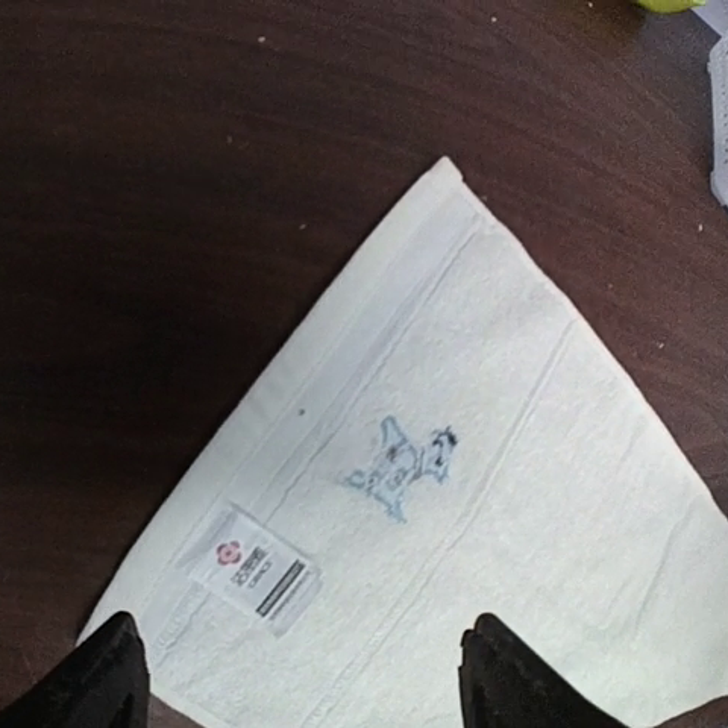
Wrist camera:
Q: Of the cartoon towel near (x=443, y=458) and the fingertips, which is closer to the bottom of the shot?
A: The fingertips
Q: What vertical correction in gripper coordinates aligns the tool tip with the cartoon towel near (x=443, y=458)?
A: Down by 1.0in
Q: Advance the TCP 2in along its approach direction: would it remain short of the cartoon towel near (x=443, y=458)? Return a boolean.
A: True
